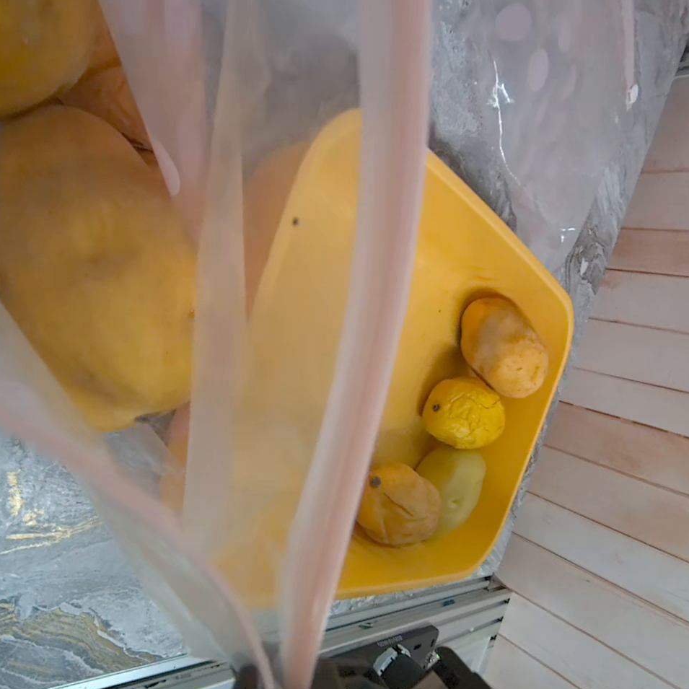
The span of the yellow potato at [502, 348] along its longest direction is 9.0 centimeters.
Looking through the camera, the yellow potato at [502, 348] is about 40.3 centimeters away.
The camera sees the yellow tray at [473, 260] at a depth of 36.5 centimeters.
